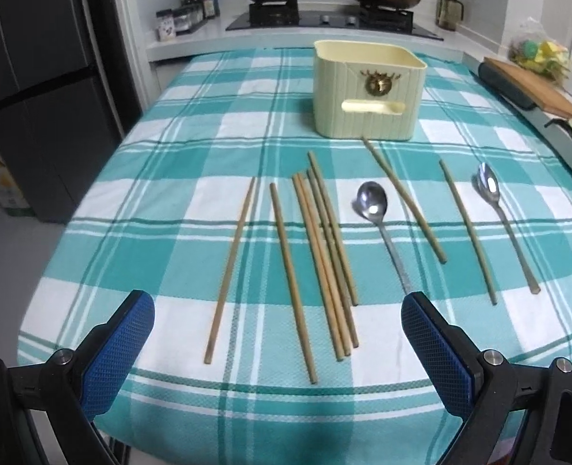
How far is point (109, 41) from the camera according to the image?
2.031ft

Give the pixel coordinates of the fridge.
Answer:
(30, 60)

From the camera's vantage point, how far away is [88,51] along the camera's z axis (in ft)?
2.099

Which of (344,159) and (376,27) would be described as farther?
(376,27)

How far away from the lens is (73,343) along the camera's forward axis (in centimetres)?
21.3

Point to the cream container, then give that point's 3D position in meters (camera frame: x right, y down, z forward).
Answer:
(367, 89), at (0.112, -0.190, 0.355)

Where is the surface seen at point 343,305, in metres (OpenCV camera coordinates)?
(0.050, 0.064, 0.249)

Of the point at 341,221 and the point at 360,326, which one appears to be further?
the point at 341,221

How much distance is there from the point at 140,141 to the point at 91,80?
588mm

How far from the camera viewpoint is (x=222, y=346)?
226 millimetres

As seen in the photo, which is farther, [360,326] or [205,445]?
[360,326]

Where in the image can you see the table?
(192, 395)

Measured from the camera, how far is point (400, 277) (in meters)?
0.264

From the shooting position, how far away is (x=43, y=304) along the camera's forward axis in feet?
0.780

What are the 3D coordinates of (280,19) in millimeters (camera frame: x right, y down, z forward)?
(-11, -733, 829)

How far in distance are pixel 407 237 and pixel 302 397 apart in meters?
0.192

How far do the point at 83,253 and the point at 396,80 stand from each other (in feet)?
1.486

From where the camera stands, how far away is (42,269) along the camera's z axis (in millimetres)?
1108

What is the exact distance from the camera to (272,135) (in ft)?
1.410

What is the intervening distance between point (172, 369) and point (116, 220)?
0.205 meters
